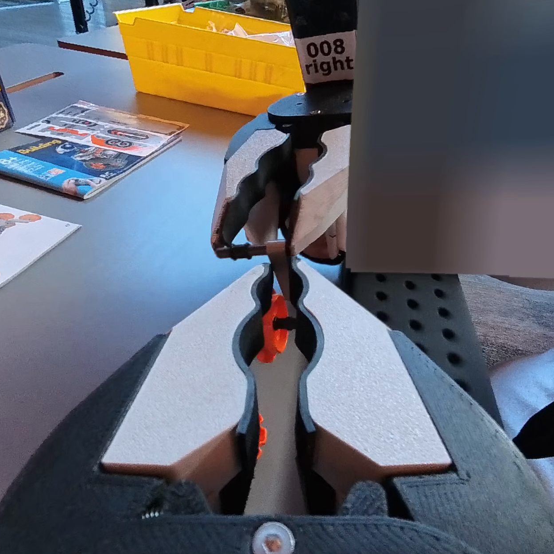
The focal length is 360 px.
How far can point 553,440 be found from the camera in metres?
0.180

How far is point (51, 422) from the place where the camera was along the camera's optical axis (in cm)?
18.7

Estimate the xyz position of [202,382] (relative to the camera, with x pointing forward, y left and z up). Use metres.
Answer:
(0.080, 0.017, -0.024)

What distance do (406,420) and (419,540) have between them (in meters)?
0.024

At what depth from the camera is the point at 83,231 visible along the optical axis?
1.032 feet

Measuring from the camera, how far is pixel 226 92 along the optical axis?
57.3 cm

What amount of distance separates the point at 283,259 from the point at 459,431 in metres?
0.093

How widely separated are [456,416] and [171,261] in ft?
0.860

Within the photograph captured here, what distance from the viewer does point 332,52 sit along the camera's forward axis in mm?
233

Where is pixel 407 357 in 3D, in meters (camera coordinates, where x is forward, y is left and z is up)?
(0.086, -0.032, -0.020)

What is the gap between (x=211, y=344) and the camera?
0.299 ft

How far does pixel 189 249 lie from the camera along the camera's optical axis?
12.34 inches

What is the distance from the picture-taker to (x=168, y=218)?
0.345m
